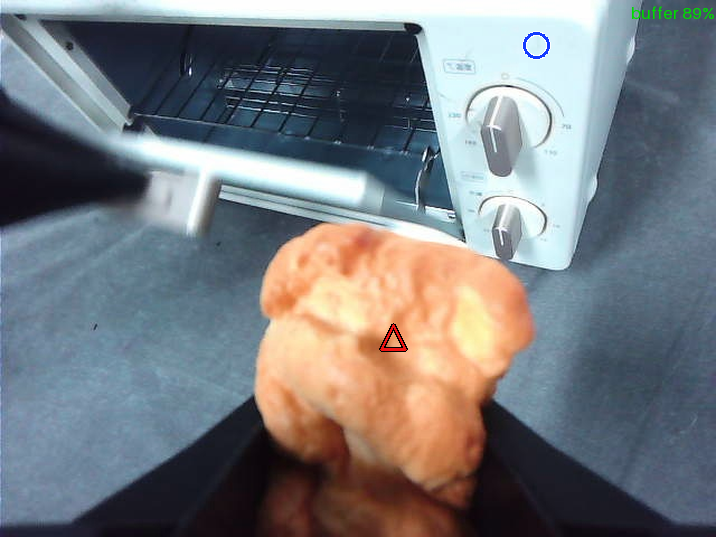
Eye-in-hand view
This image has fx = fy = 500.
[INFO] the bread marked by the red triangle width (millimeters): 45
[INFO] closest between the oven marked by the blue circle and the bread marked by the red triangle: bread
